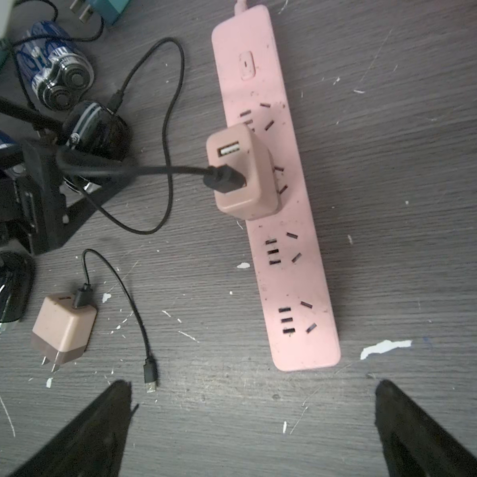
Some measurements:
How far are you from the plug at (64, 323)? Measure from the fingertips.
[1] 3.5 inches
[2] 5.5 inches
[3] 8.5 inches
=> 3
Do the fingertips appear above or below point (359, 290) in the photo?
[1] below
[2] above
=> 1
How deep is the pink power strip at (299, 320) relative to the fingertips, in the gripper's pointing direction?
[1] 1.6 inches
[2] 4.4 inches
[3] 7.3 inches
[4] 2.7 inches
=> 4
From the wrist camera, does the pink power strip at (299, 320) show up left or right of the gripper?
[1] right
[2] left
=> 1
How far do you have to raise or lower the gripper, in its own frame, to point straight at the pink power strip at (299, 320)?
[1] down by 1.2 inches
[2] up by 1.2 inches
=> 1
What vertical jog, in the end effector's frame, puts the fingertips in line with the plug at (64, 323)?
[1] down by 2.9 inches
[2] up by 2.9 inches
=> 1
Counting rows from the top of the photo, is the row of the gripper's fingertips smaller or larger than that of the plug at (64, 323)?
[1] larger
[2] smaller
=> 1
